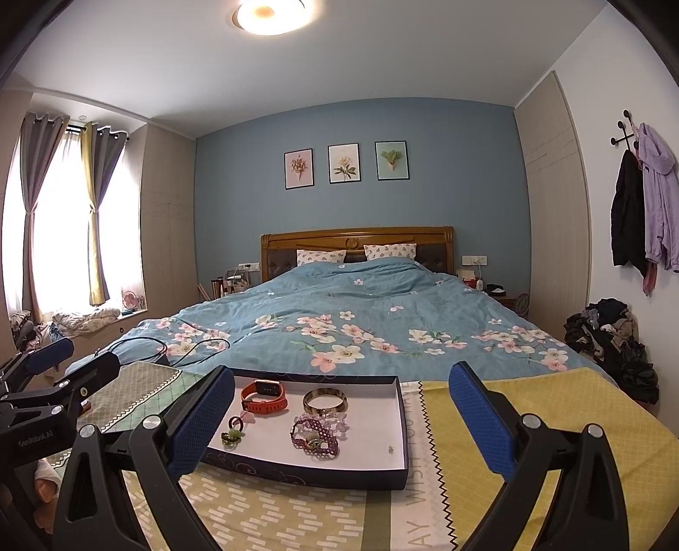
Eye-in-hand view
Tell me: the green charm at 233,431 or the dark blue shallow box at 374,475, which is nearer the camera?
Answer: The dark blue shallow box.
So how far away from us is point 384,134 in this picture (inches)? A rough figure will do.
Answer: Approx. 89 inches.
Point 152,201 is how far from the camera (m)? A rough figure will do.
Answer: Approx. 2.07 metres.
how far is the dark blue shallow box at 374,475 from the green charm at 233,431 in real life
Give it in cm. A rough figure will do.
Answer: Approx. 18 centimetres.
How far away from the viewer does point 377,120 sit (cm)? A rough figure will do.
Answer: Approx. 227 centimetres.
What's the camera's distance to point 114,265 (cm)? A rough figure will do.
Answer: Approx. 189 centimetres.
